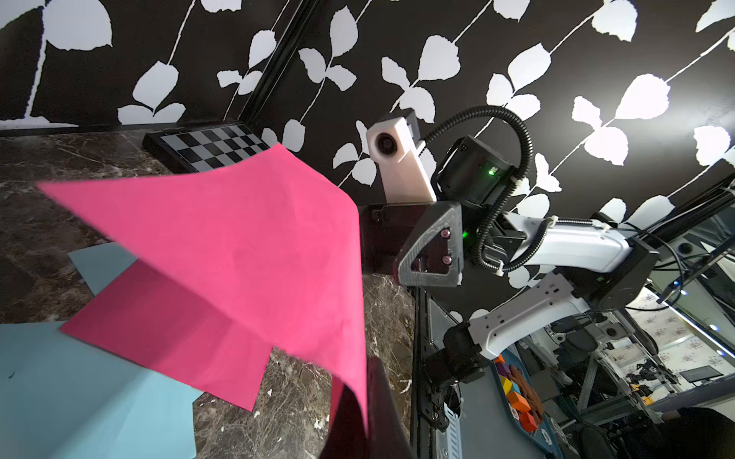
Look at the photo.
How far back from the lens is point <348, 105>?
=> 73.2 centimeters.
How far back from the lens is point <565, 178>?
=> 68.0 centimeters.
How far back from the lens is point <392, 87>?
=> 69.3 centimeters.
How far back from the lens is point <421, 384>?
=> 54.3 centimeters.
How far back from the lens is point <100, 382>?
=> 24.5 centimeters.
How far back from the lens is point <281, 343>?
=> 7.2 centimeters.
